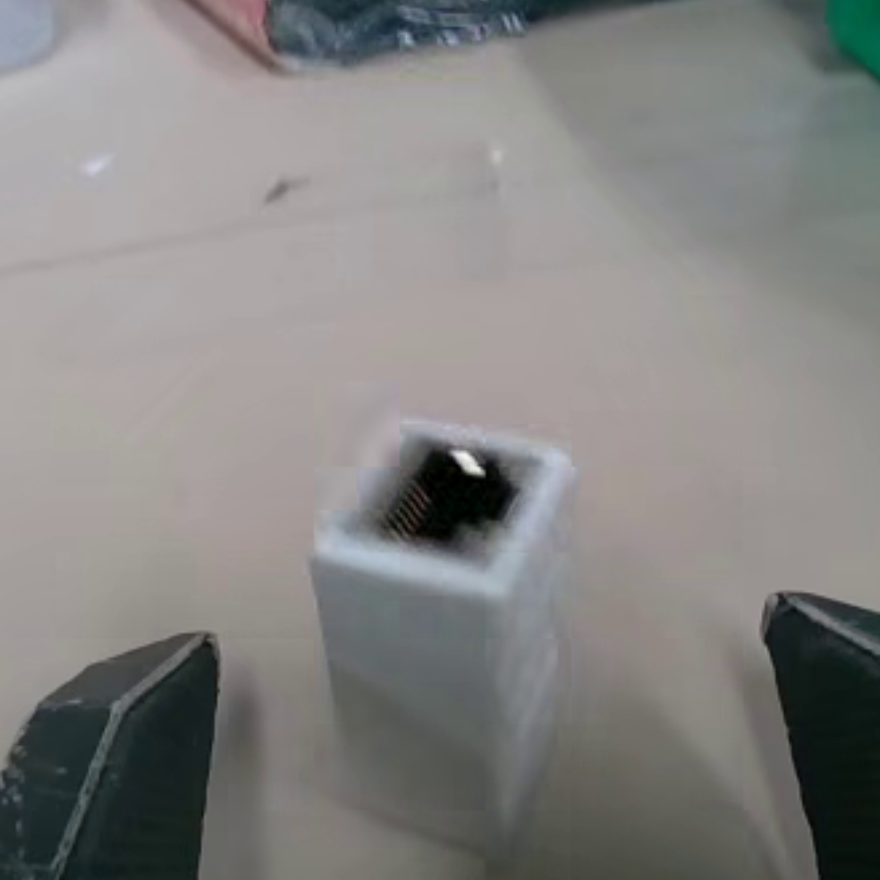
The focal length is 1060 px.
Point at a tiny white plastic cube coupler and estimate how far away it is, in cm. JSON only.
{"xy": [438, 570], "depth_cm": 8.5}
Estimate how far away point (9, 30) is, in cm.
27.3
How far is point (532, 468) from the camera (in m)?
0.093
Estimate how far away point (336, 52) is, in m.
0.261
